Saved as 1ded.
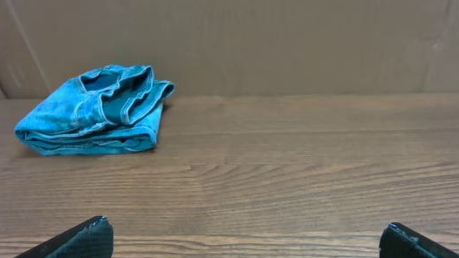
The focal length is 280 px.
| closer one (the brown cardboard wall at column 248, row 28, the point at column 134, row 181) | the point at column 134, row 181 |
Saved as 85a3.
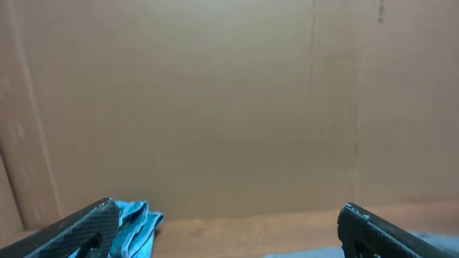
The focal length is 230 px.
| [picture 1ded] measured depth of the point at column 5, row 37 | 590 mm |
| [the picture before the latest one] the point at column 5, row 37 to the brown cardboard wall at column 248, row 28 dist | 480 mm |
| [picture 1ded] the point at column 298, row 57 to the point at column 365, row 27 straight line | 138 mm |
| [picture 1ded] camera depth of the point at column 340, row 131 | 465 mm |
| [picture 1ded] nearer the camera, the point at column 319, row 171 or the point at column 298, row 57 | the point at column 319, row 171 |
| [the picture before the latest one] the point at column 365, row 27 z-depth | 529 mm |
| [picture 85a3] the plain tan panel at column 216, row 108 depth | 591 mm |
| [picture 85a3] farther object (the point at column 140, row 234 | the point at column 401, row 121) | the point at column 401, row 121 |
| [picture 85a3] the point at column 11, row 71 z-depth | 549 mm |
